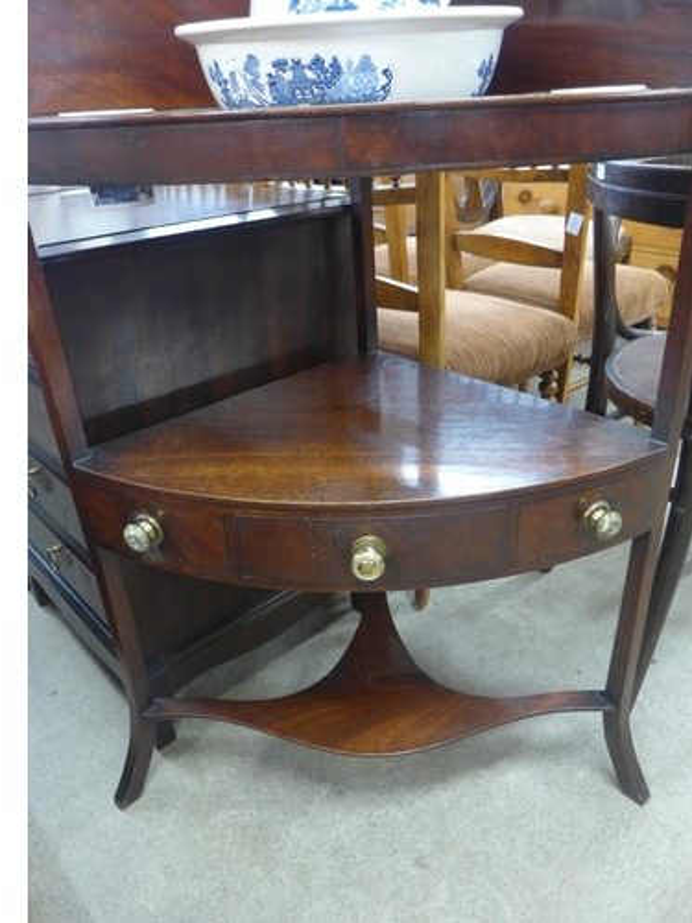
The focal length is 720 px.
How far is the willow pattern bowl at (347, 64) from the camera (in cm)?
50.5
